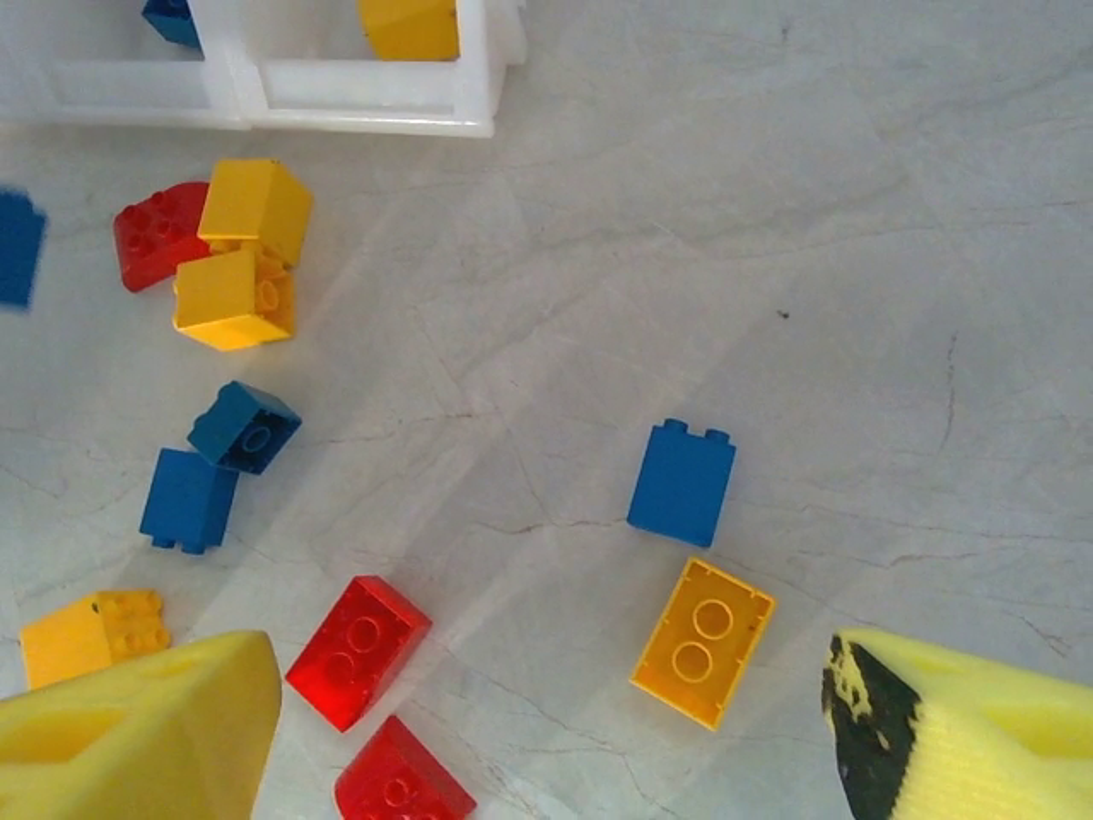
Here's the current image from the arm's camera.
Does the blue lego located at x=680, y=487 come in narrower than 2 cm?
No.
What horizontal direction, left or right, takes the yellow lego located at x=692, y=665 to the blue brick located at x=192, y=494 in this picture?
Left.
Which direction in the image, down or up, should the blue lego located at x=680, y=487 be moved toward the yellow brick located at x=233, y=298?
Up.
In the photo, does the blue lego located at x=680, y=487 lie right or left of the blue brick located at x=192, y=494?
Right.
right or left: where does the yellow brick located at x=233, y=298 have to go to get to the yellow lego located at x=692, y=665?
Right.
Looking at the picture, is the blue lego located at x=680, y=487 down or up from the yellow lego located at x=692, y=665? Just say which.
Up.
